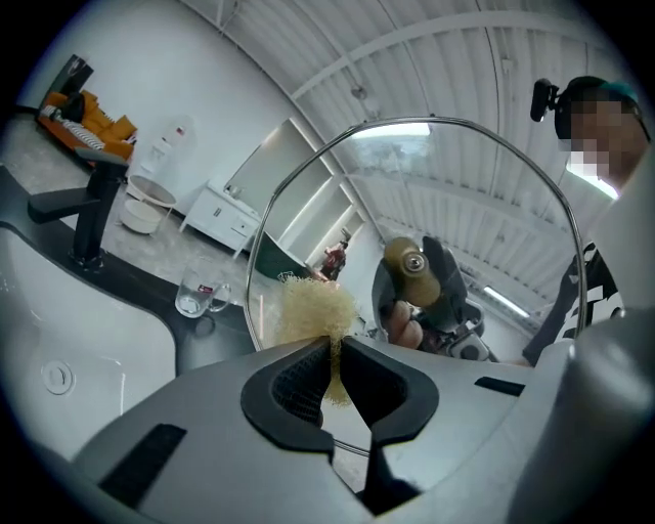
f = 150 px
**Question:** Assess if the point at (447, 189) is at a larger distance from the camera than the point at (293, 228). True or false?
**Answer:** False.

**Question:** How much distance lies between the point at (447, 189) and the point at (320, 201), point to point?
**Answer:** Approximately 2.51 m.

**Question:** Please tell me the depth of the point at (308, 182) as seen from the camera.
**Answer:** Approximately 3.10 m.

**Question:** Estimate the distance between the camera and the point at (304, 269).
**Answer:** Approximately 3.24 m.

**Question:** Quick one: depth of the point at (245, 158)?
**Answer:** Approximately 2.13 m.

